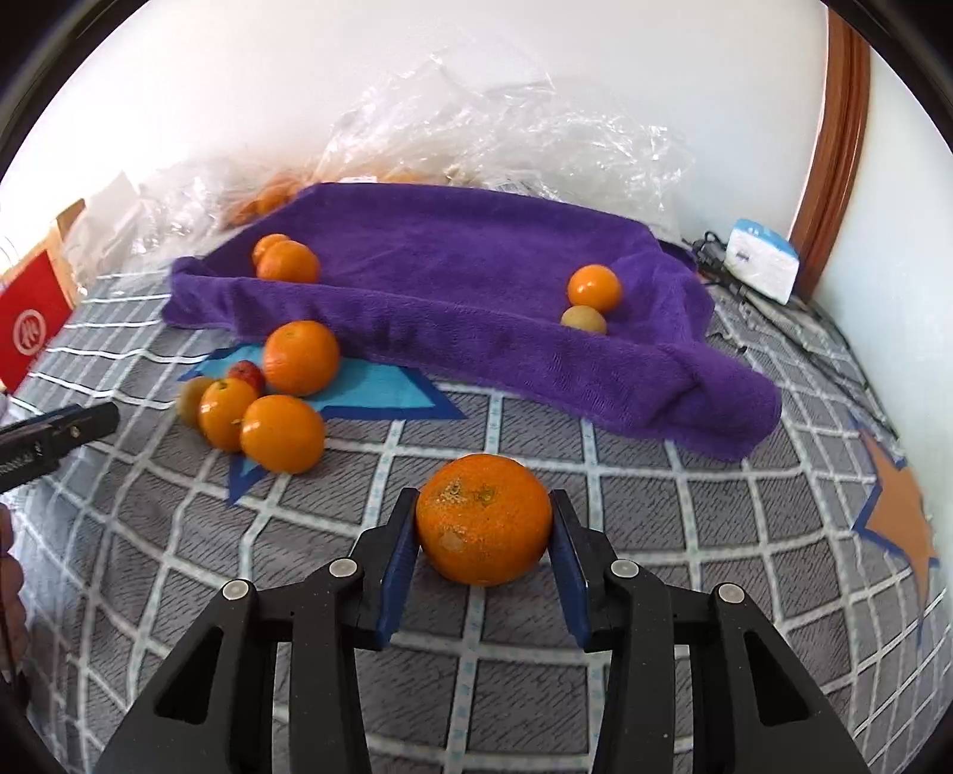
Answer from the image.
Toward the purple towel seen at (445, 280) in the image: is the large orange seen at (484, 514) moved up or down?
Options: down | up
up
The camera is staying still. Which way should the small red fruit seen at (243, 369) move so it's centred from side to side in the photo?
Options: right | left
right
To get to the large orange seen at (484, 514) in this view, which way must the round orange fruit seen at (283, 433) slide, left or right?
Options: right | left
right
in the image, relative to the round orange fruit seen at (283, 433), is the purple towel seen at (445, 280) left or right?
Options: right | left
right
Does the large orange seen at (484, 514) have a width larger than 5.3 centimetres?
Options: No | Yes
No
Relative to where the small red fruit seen at (243, 369) is in the frame, is the large orange seen at (484, 514) up or down?
Options: up | down
down
In terms of distance from the camera, is the large orange seen at (484, 514) closer or farther than the purple towel seen at (445, 280)?
Options: farther | closer
closer
